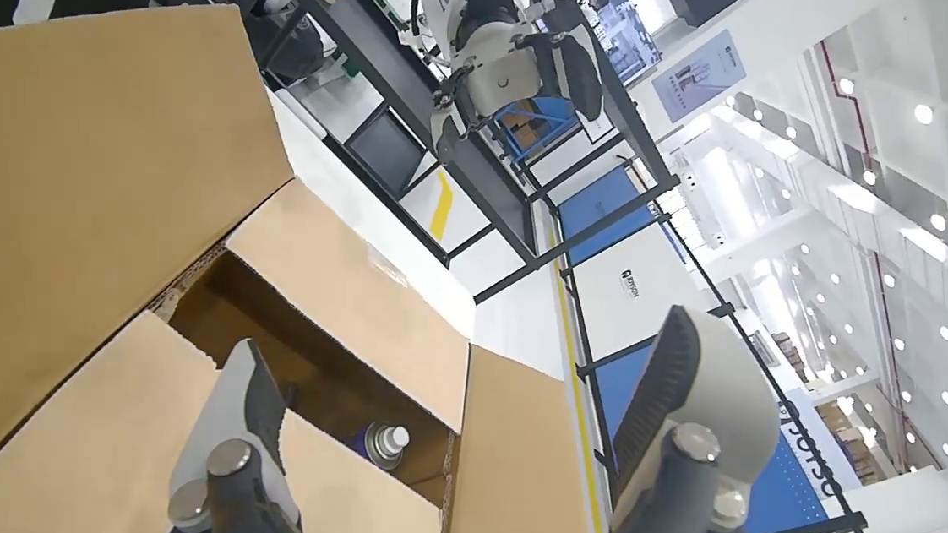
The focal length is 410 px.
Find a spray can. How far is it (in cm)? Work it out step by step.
Pixel: (379, 444)
Endpoints: (364, 429), (402, 455)
Span in pixels = sqrt((402 - 364)**2 + (455 - 429)**2) = 46 px
True span ~ 3.9 cm
Depth = focal length * true span / span in pixels = 410 * 3.9 / 46 = 34.8 cm
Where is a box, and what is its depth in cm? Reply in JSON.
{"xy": [132, 221], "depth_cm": 19.3}
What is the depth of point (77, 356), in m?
0.168
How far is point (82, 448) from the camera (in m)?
0.155
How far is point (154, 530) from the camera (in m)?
0.162
